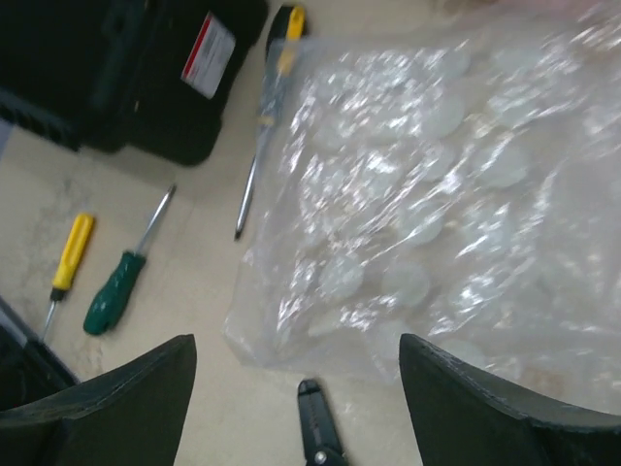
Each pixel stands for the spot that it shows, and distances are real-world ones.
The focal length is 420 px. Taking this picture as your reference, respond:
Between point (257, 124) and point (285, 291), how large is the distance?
147mm

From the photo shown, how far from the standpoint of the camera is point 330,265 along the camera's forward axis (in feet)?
1.012

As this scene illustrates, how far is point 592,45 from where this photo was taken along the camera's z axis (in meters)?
0.255

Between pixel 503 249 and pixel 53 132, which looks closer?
pixel 503 249

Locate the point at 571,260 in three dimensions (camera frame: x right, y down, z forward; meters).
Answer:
(0.147, 0.016, 0.238)

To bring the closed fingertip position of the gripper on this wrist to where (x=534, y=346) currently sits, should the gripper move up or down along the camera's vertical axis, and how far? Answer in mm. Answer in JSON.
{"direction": "down", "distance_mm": 26}

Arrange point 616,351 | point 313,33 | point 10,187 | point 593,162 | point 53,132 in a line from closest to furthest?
point 616,351, point 593,162, point 53,132, point 313,33, point 10,187

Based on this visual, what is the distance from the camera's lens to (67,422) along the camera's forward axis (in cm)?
6.2

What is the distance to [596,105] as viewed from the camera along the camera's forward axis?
0.812 feet

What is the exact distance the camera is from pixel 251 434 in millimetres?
312

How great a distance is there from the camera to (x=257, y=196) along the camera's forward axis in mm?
353

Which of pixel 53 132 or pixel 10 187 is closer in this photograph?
pixel 53 132

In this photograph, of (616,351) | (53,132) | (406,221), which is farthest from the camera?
(53,132)

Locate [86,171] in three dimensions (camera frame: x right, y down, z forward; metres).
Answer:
(-0.257, -0.071, 0.477)

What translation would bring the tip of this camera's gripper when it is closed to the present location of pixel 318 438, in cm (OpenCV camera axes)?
(1.1, 9.9, 13.3)

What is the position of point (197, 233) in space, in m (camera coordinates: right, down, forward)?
(-0.102, 0.001, 0.377)

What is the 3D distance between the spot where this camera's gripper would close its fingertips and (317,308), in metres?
0.162

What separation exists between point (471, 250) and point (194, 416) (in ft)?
0.823

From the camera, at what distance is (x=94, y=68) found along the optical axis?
0.272 meters

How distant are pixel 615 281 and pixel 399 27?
0.225 m

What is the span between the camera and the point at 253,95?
37.7cm

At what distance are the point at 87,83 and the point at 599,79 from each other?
316 mm

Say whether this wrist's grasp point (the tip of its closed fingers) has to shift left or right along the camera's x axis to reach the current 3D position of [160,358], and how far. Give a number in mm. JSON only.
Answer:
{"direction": "left", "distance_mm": 33}

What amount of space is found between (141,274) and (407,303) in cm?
25.9

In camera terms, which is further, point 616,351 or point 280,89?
point 280,89

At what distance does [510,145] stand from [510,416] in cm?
23.0

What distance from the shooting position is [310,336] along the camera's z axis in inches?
12.00
